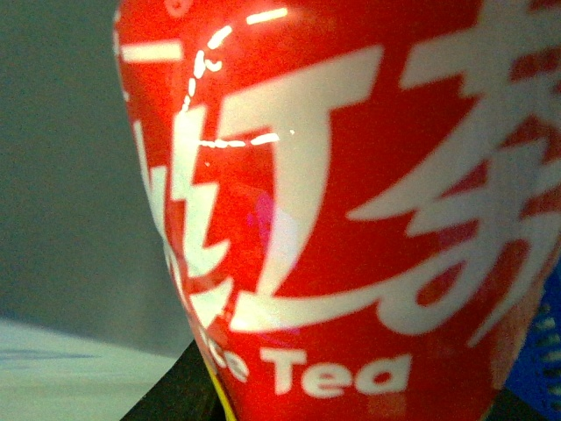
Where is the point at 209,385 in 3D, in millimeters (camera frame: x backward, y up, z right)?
(-65, -32, -13)

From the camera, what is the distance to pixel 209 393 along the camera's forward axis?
64 mm

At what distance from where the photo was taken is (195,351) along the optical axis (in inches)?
2.91

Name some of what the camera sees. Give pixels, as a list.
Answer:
- drink (351,202)

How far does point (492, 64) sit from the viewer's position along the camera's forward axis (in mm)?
48

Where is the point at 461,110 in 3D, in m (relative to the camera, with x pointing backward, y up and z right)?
(-0.048, 0.015, 0.025)

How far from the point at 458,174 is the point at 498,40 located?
0.062 ft

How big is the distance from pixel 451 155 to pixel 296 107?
0.02 meters

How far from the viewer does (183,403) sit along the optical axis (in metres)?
0.06

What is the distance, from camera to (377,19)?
0.147 feet

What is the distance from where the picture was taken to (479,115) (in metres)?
0.05

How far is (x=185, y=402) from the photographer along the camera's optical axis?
61 mm

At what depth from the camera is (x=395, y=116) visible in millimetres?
47

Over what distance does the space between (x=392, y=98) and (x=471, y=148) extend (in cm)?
1.4
